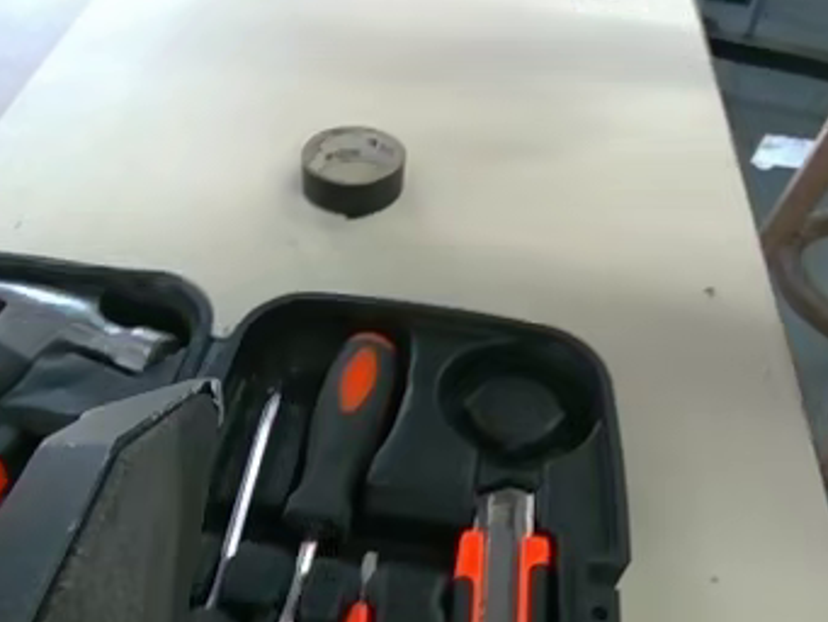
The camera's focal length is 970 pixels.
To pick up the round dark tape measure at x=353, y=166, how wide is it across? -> 4.7 centimeters
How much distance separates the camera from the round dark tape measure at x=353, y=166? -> 45.0 centimeters
